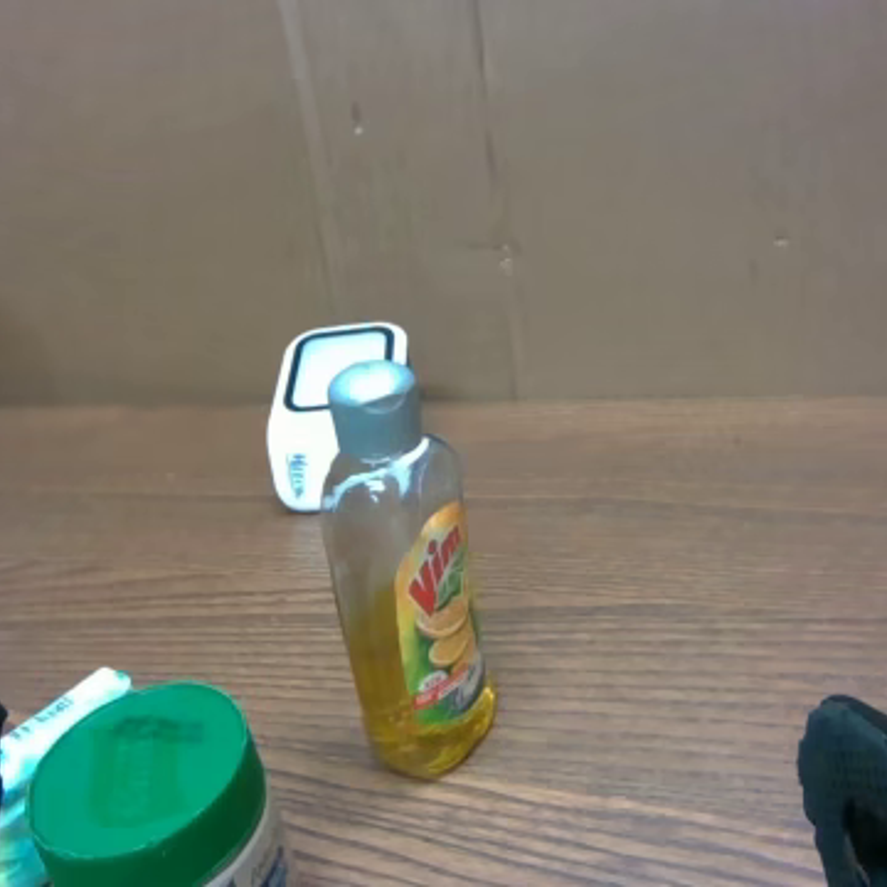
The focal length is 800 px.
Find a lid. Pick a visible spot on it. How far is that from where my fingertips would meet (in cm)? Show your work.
Where the fingertips would meet: at (420, 733), depth ~ 9.5 cm
Lid: at (146, 789), depth ~ 22.7 cm
Forward = object depth - fingertip depth = 22.7 - 9.5 = 13.2 cm
Right of the fingertips ~ -7.8 cm
Down from the fingertips ~ 6.5 cm
Distance = sqrt(forward**2 + right**2 + down**2) = sqrt(13.2**2 + (-7.8)**2 + 6.5**2) = 16.7 cm
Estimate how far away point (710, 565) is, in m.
0.42
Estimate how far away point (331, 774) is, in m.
0.33
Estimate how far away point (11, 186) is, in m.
0.73
